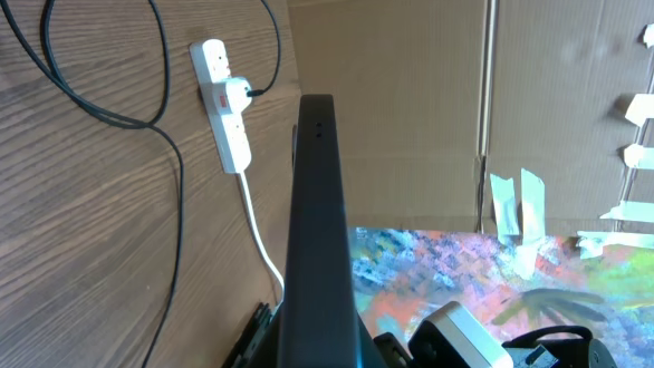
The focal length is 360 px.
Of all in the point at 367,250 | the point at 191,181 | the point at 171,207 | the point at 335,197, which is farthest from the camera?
the point at 367,250

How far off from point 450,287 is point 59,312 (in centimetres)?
98.6

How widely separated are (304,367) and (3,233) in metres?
0.354

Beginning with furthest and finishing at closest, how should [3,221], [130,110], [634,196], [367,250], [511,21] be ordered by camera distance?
1. [367,250]
2. [634,196]
3. [511,21]
4. [130,110]
5. [3,221]

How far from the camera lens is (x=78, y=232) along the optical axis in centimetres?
35.7

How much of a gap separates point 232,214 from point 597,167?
0.800 meters

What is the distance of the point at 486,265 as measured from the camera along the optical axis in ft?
3.329

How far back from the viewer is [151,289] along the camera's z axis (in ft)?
1.472

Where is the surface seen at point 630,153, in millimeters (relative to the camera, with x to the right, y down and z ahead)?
(654, -66, 784)

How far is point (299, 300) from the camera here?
2.76 inches

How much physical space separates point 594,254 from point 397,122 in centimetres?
59.9

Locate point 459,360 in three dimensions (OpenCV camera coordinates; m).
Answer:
(0.067, 0.090, 0.182)

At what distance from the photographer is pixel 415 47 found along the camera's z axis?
32.29 inches

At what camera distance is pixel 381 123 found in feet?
3.000

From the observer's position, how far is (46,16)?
32.7cm

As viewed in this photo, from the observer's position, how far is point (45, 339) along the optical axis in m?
0.325

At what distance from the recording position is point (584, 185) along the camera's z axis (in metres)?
0.841

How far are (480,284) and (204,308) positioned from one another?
81.0cm

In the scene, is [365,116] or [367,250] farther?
[367,250]

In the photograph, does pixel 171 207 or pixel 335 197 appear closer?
pixel 335 197

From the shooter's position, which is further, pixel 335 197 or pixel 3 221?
pixel 3 221

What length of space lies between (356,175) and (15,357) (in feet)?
2.603

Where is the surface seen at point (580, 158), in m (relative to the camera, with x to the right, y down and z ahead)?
(0.572, -0.057, 0.819)
